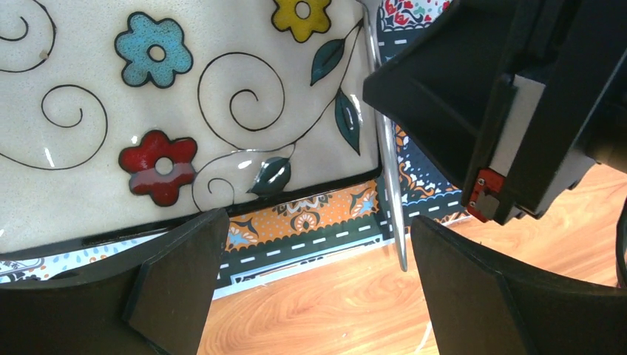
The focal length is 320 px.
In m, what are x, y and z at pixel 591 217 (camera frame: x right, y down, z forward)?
(0.251, 0.033, 0.290)

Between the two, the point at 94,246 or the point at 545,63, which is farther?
the point at 94,246

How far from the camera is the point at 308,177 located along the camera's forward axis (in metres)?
0.186

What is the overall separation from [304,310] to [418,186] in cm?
11.9

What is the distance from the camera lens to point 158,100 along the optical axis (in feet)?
0.535

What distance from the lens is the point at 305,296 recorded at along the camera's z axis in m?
0.222

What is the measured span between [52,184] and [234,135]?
90 mm

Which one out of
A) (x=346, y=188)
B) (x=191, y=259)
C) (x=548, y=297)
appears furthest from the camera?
(x=346, y=188)

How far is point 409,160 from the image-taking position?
0.726 ft

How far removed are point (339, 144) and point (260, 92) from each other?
0.178 ft

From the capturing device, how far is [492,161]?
0.093 metres

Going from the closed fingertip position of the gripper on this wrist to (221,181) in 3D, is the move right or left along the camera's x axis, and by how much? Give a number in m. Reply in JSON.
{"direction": "left", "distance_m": 0.053}

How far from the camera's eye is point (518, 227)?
267 mm

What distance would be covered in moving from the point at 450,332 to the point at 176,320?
0.088 meters

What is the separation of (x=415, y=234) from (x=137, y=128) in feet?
0.481

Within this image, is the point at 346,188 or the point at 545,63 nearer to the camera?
the point at 545,63

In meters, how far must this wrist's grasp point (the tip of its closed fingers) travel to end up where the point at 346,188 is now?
0.066

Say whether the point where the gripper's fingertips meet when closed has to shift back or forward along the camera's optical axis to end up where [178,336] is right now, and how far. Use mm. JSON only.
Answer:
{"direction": "back", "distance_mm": 48}

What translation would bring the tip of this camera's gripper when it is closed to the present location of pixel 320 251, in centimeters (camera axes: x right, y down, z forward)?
(0.2, 2.9, 6.4)

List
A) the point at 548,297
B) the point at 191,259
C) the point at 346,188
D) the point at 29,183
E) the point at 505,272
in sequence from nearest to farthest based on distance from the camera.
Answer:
the point at 548,297
the point at 505,272
the point at 191,259
the point at 29,183
the point at 346,188

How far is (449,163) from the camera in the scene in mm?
123

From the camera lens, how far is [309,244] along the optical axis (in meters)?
0.210

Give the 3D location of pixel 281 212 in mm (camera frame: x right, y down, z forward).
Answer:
(-24, 20, 201)

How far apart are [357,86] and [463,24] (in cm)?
8.5

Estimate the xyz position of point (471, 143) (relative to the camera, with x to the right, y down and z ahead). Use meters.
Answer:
(0.056, -0.014, 0.117)

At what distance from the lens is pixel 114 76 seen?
0.510ft
